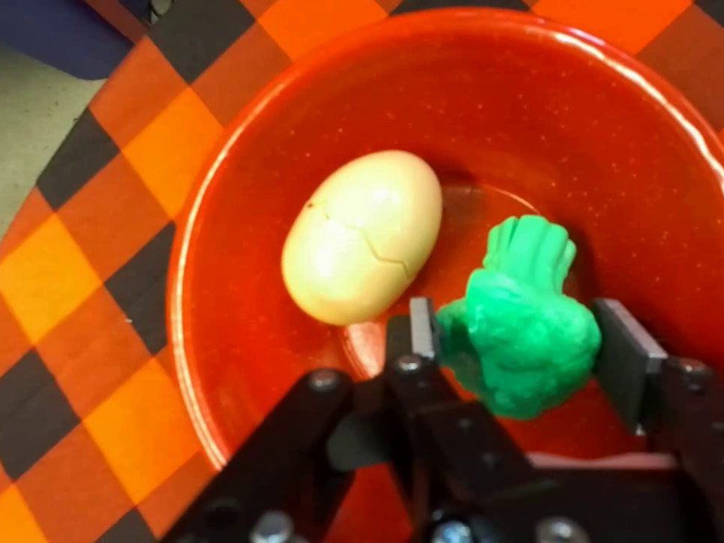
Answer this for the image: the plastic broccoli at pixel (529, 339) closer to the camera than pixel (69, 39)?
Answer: Yes.
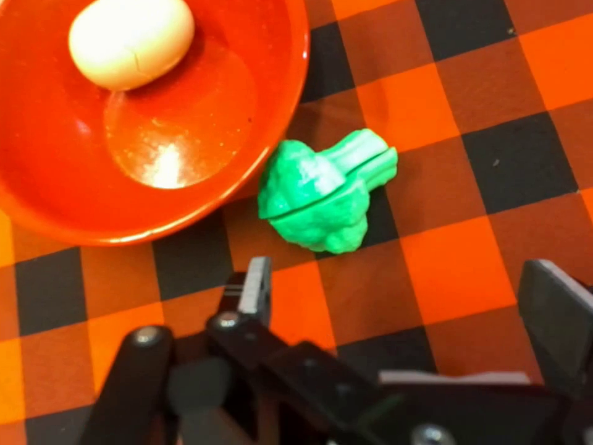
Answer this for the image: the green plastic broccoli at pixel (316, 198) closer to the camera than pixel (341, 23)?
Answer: Yes.
